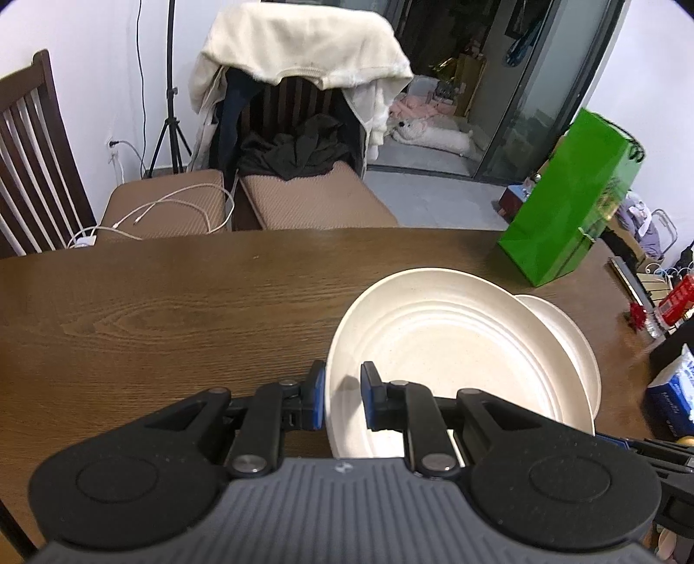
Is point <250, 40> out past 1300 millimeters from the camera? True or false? False
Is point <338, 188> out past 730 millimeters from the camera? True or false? True
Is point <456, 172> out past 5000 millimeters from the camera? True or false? False
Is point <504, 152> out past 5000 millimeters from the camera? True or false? False
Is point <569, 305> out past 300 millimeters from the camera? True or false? True
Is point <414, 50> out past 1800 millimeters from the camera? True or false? True
